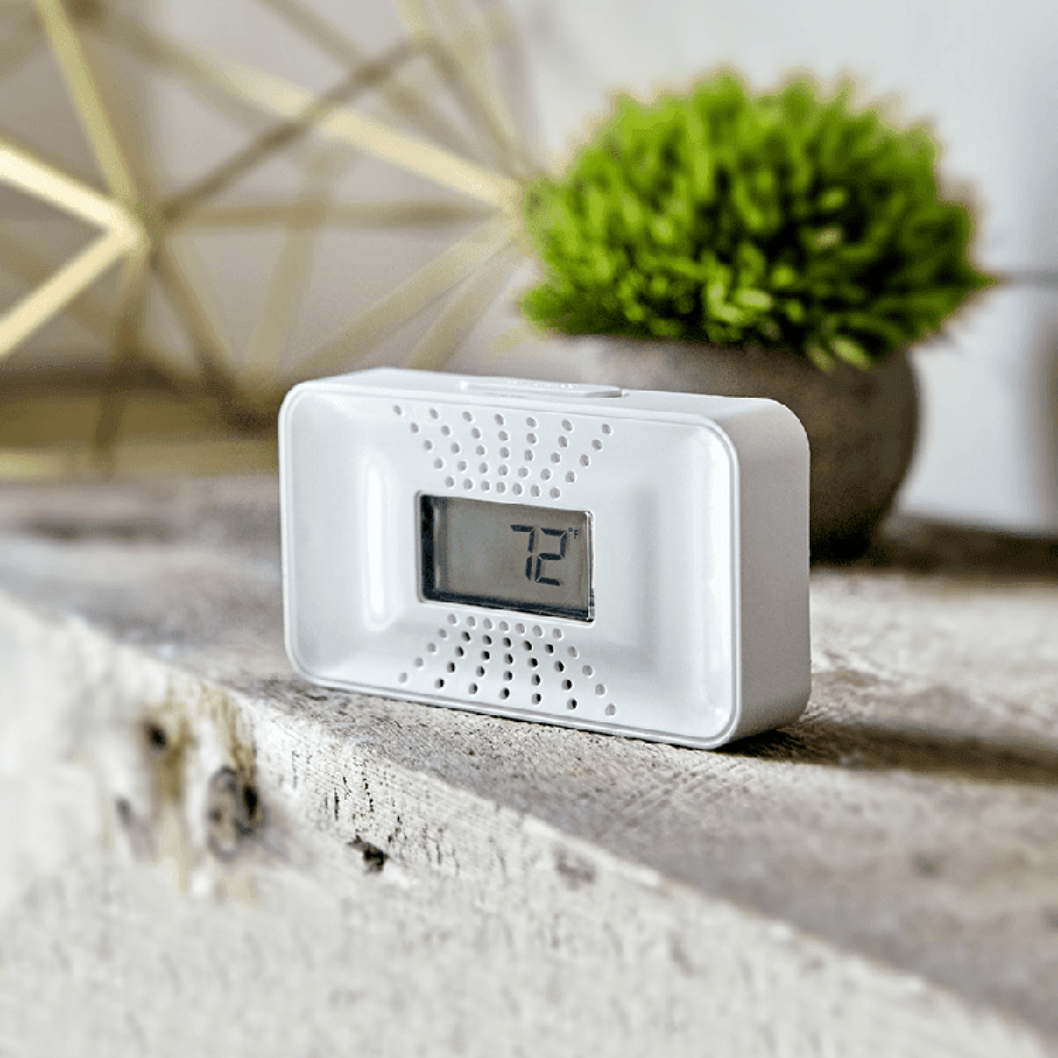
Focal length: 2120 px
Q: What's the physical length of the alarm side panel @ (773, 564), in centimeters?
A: 7.4 centimeters
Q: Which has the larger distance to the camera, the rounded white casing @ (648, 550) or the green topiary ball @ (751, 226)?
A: the green topiary ball
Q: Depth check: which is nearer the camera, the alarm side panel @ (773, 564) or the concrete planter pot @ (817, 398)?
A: the alarm side panel
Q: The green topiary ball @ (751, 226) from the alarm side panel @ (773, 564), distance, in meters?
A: 0.169 meters
